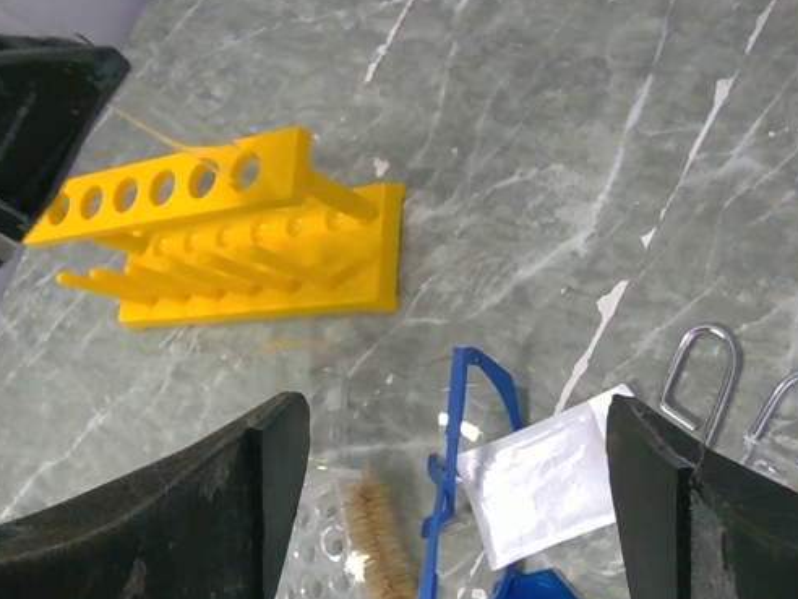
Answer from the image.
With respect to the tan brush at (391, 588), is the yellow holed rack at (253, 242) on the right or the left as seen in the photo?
left
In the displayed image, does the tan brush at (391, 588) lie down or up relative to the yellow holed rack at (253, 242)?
down
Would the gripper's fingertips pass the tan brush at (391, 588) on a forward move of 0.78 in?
no
